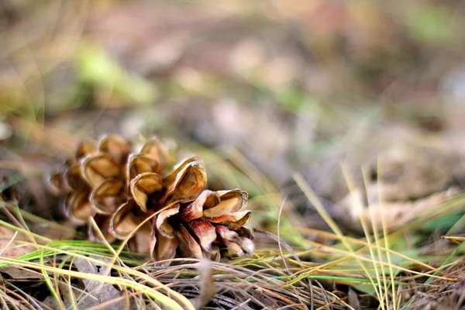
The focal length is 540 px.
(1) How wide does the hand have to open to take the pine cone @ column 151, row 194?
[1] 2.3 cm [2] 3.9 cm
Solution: 2
